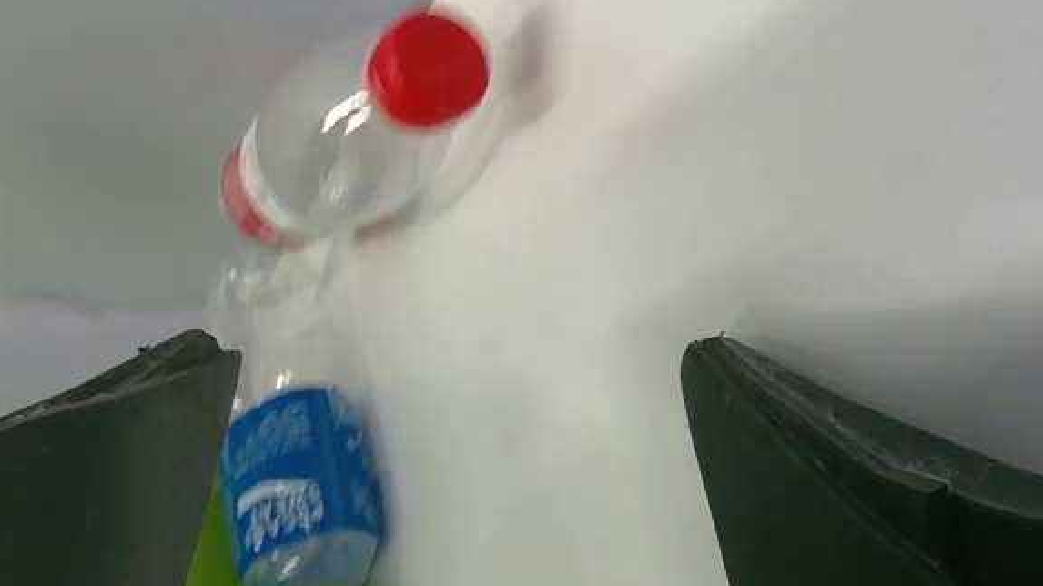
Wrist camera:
- If the camera rolled a half turn around its lens axis, which side of the image would the plastic bottle at column 335, row 157 be on, right or left?
- Right
- A scan reads the image's pixels row by row starting from the bottom. Which does it reach first, the cap at column 428, row 66 or the plastic bottle at column 335, row 157?
- The plastic bottle
